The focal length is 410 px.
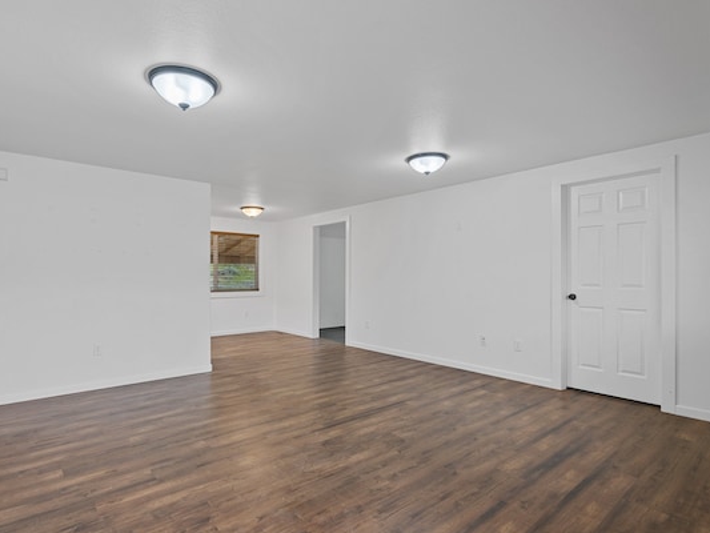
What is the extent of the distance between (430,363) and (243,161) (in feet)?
11.8

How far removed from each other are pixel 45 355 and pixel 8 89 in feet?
8.78

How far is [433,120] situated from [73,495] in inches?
133

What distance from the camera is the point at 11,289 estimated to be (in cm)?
382

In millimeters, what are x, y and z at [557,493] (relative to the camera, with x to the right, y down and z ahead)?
(1140, 1286, 2336)

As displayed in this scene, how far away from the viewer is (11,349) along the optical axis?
3792mm

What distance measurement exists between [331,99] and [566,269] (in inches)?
129

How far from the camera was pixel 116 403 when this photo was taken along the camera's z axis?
12.6 feet

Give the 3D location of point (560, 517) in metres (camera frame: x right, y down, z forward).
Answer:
(1.04, 1.28, 2.11)

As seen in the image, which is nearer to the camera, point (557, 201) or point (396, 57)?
point (396, 57)

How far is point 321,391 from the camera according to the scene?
14.1ft

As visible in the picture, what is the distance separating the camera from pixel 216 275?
8257 millimetres

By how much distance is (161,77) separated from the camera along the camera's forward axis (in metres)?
2.30

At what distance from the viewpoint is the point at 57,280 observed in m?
4.09

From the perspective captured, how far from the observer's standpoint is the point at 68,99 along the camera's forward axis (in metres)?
2.67

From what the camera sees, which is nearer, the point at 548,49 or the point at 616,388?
the point at 548,49

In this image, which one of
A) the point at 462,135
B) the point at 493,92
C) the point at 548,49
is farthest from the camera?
the point at 462,135

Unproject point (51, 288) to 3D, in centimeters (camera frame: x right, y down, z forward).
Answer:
(-314, 23, 405)

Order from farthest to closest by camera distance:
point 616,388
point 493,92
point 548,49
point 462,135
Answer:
point 616,388 → point 462,135 → point 493,92 → point 548,49

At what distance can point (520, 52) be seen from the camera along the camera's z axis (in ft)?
7.31

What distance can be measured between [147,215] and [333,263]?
5.25 metres

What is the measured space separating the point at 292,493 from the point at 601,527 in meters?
1.58
